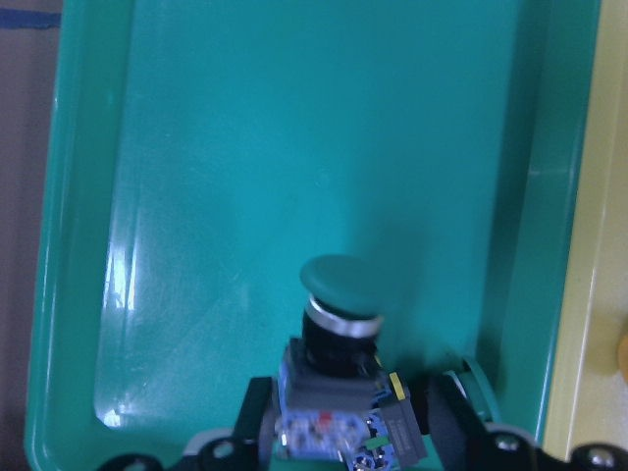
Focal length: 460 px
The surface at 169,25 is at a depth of 222 millimetres.
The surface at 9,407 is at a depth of 234 millimetres.
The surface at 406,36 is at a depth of 228 millimetres.
